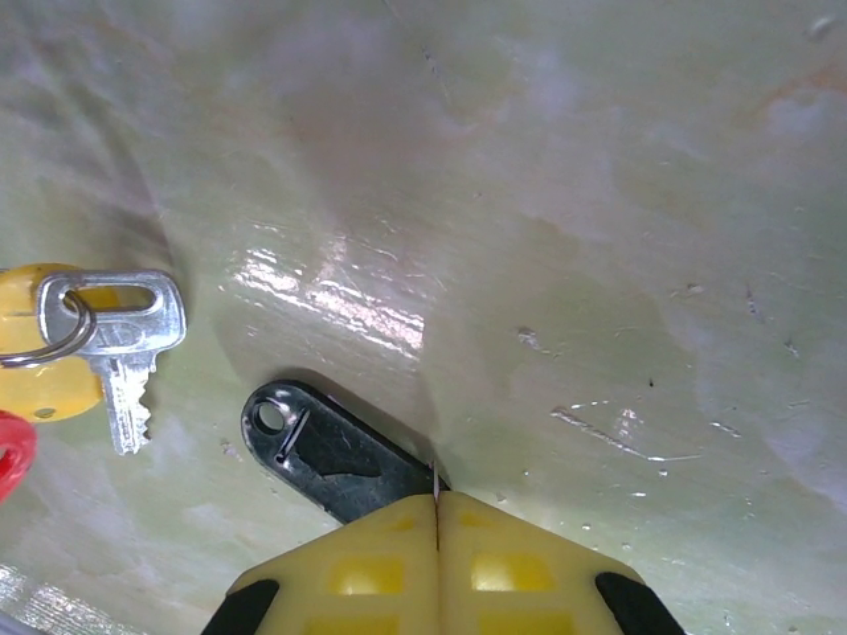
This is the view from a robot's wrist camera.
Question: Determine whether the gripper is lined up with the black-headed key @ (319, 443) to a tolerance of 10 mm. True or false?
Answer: false

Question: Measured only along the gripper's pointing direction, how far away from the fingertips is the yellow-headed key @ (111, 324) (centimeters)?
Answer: 2.0

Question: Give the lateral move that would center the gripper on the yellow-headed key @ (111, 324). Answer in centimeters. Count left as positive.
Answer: 6.3

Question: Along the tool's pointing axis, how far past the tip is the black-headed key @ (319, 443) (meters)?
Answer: 0.015

